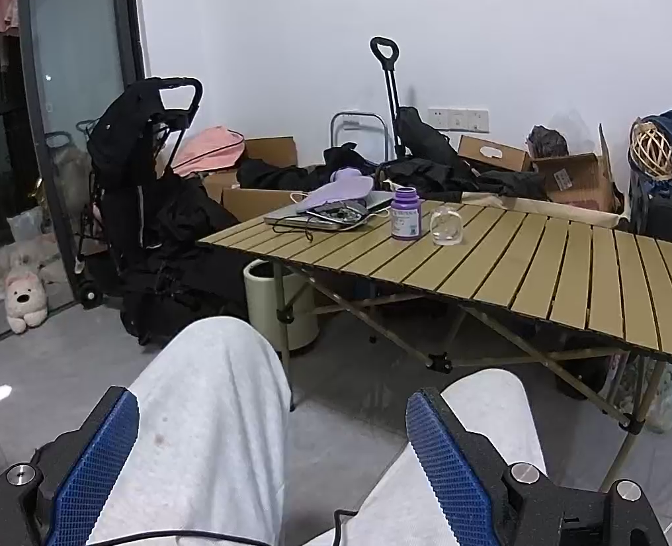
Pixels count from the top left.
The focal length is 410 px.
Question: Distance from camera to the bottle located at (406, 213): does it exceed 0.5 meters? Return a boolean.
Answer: True

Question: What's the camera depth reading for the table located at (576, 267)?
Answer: 0.64 meters

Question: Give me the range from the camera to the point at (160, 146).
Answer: 1.47 meters

